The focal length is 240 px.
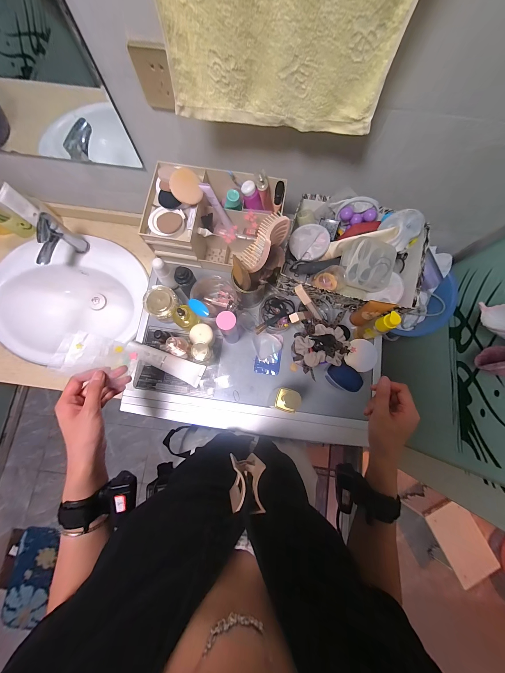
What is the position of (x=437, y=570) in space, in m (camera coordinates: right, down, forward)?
(0.957, 1.208, 1.226)

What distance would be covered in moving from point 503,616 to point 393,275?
5.720 feet

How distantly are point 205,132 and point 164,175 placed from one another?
6.08 inches

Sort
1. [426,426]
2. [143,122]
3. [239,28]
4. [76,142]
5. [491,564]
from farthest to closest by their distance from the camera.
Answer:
[491,564] > [426,426] > [76,142] > [143,122] > [239,28]

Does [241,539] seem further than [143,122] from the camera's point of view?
No

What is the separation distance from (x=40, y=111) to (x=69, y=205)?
582mm

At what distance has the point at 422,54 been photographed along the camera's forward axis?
0.401m

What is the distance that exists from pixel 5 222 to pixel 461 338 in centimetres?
156.6

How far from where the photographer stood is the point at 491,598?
44.78 inches

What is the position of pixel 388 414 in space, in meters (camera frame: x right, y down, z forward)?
(0.202, 0.116, 0.353)

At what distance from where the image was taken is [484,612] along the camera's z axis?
3.669ft

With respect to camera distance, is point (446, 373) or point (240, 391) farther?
point (446, 373)

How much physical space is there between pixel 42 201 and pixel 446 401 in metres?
1.535

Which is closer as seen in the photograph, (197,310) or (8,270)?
(197,310)

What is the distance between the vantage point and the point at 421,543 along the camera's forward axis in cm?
125.5

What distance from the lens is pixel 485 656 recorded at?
1033mm

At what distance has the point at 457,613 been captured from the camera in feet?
3.719

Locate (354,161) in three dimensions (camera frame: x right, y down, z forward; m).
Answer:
(0.235, -0.403, 0.545)

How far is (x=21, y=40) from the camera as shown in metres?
1.191

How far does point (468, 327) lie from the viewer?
0.772 metres

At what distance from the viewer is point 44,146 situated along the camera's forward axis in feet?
3.025

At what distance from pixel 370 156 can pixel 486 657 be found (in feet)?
6.602

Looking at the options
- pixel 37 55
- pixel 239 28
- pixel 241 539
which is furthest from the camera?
pixel 37 55
